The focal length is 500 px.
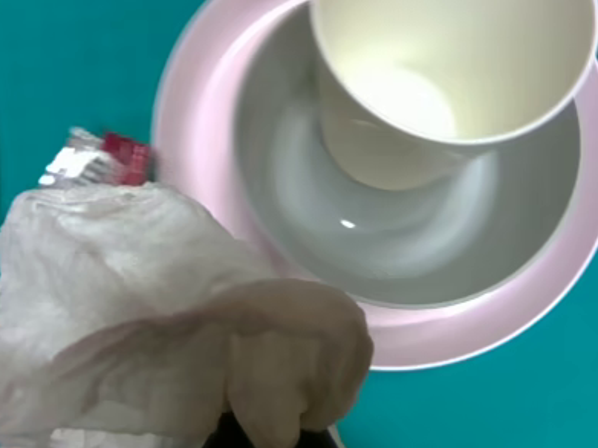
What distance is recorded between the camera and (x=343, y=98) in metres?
0.129

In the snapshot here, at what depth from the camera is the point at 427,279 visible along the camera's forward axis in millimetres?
199

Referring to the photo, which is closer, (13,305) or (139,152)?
(13,305)

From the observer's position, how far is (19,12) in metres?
0.233

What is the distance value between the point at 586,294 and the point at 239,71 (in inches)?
6.97

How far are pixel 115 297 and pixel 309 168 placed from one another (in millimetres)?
120

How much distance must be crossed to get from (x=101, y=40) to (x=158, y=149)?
2.94 inches

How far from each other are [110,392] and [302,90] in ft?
0.472

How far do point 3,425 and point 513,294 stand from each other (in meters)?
0.176

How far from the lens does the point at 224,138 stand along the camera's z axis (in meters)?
0.218

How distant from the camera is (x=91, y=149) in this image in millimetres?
206

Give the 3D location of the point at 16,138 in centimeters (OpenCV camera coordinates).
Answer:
(-13.1, -4.0, 22.2)

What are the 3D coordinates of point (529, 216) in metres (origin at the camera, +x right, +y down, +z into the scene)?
(0.084, -0.003, 0.186)

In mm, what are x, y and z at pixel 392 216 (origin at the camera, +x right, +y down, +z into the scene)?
(39, -3, 212)

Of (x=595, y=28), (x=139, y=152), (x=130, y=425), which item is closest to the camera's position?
(x=130, y=425)

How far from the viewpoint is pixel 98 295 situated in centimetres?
11.1

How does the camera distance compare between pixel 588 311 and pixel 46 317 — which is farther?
pixel 588 311

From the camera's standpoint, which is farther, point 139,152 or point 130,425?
point 139,152

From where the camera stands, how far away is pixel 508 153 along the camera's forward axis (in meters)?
0.206

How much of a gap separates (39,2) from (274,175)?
0.147 meters

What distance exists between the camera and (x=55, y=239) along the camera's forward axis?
0.114 m

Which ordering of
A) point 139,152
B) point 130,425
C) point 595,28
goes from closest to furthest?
point 130,425 < point 595,28 < point 139,152

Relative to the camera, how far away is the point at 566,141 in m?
0.184
